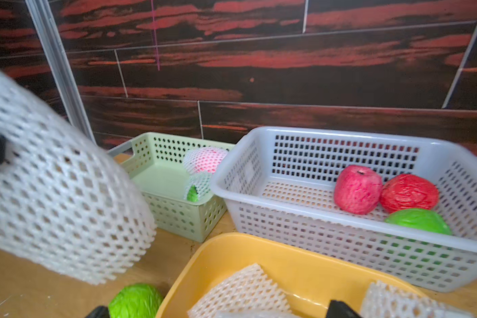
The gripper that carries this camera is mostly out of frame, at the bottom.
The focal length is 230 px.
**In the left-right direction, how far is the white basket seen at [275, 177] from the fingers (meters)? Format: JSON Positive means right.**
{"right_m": 0.133}

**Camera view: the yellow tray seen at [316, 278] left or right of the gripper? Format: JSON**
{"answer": "right"}

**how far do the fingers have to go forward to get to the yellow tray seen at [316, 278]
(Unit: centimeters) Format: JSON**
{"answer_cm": 13.9}

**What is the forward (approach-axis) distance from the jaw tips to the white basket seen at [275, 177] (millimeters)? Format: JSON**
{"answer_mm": 407}

